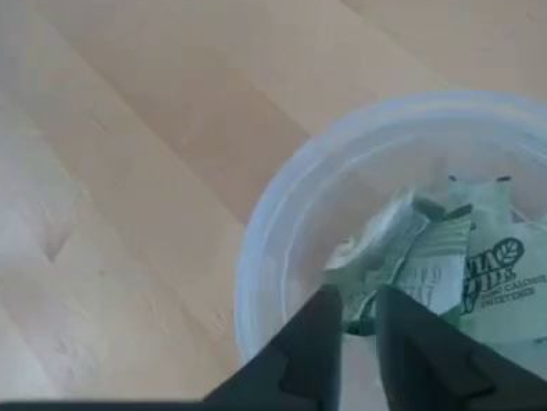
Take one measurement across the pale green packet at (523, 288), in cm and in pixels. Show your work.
Actual span: about 3.2 cm
Edges: (521, 223), (525, 341)
Apparent span = sqrt((525 - 521)^2 + (341 - 223)^2) = 118 px
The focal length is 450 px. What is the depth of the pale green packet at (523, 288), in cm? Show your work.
Depth = focal length * actual span / apparent span = 450 * 3.2 / 118 = 12.2 cm
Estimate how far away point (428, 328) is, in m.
0.077
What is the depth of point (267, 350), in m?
0.069
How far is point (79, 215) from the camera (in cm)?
22.6
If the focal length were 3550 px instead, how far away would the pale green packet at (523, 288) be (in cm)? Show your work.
Depth = focal length * actual span / apparent span = 3550 * 3.2 / 118 = 96.3 cm
